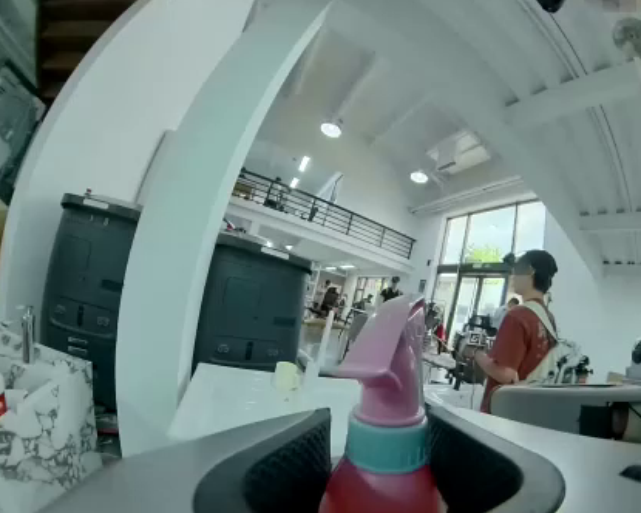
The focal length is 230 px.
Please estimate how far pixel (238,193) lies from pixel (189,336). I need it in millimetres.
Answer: Close to 5824 mm.
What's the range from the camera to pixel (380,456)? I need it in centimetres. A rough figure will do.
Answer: It's about 6 cm away.
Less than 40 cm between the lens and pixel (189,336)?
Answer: No
